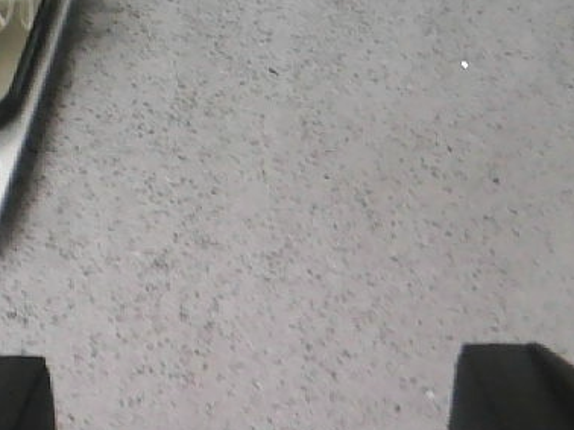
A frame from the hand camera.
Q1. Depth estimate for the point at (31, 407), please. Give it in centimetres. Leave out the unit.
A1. 9.4

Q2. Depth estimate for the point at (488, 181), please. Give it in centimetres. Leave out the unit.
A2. 37.7

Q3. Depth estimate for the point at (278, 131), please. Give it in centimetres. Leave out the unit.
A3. 37.9

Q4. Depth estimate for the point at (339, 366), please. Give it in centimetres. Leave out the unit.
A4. 30.8

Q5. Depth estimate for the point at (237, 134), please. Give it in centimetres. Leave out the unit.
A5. 37.4

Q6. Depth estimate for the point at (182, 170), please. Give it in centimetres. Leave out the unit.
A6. 35.6

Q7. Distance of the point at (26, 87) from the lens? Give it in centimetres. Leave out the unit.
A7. 34.3

